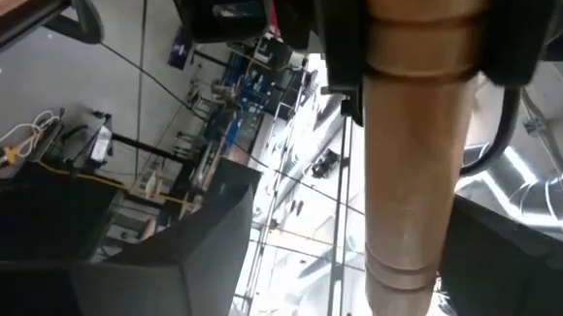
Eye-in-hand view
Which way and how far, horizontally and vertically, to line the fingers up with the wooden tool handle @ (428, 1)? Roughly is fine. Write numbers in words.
Zero centimetres right, six centimetres up
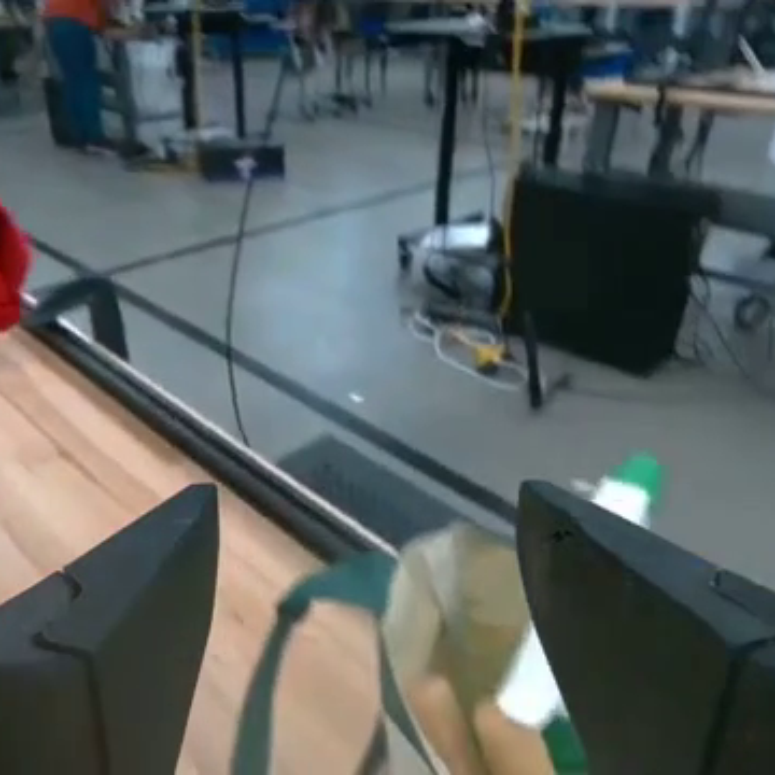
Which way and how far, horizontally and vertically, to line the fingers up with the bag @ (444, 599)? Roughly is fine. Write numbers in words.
Four centimetres right, nine centimetres down
